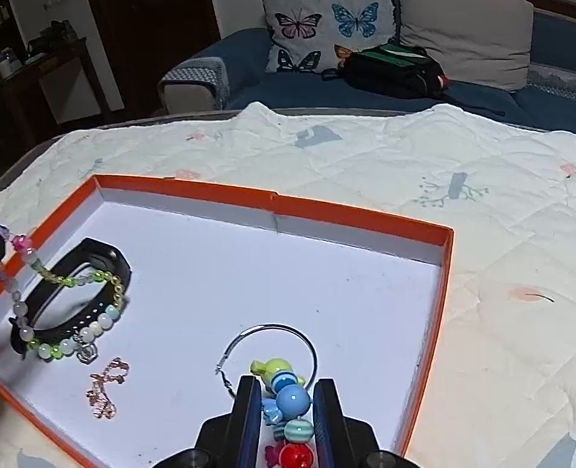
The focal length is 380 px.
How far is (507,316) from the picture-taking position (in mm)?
180

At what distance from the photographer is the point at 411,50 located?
1.425 meters

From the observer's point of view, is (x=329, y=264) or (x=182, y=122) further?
(x=182, y=122)

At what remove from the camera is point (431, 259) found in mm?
218

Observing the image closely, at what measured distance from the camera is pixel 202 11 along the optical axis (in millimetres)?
1890

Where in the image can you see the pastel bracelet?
(81, 337)

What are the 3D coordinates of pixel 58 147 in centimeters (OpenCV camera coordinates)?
(-36.2, -15.1, 50.8)

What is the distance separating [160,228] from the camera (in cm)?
28.2

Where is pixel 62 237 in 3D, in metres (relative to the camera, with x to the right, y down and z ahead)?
(-0.196, -0.003, 0.286)

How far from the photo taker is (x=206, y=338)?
0.200 m

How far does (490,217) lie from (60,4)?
2903 mm

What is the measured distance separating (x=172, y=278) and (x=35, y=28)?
3.034 m

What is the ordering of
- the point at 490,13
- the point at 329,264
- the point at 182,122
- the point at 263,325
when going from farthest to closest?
the point at 490,13 → the point at 182,122 → the point at 329,264 → the point at 263,325

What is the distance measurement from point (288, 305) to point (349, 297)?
0.114 ft

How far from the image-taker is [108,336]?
0.209m

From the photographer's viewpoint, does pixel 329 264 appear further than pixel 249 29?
No

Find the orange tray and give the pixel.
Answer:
[429,331]

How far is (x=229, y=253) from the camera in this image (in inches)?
9.80

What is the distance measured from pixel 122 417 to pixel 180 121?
0.382 meters
